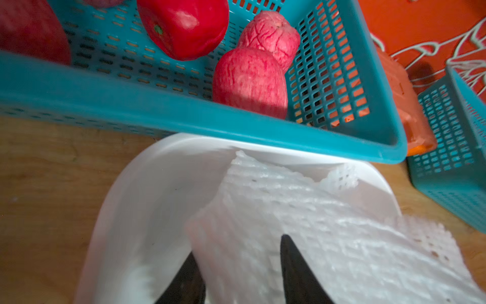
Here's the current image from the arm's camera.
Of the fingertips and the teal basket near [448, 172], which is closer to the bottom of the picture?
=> the fingertips
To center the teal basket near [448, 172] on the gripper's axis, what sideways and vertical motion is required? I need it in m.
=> right: 0.338 m and down: 0.076 m
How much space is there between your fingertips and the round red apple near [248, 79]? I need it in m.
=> 0.106 m
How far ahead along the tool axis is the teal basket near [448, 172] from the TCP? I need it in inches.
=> 6.8 in
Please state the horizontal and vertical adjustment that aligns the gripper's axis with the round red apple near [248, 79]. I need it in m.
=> right: 0.002 m and up: 0.072 m
